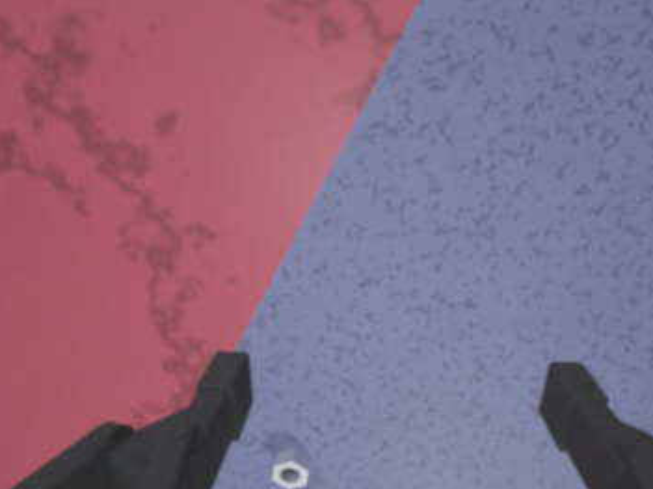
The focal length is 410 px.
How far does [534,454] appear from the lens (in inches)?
8.79

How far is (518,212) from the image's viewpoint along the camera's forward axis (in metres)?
0.175

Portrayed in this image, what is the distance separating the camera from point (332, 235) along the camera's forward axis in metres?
0.190

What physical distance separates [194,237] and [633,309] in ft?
0.696

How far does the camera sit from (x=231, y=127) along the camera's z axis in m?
0.178

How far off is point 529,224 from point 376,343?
9.4cm

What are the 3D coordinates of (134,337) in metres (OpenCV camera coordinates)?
(-0.098, 0.049, 0.225)

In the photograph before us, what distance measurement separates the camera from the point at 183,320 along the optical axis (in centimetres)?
21.7

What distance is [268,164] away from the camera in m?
0.182

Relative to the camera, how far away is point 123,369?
0.766 ft

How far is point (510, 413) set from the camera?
215 millimetres

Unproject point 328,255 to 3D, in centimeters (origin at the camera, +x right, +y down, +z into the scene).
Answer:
(0.2, 0.5, 19.4)
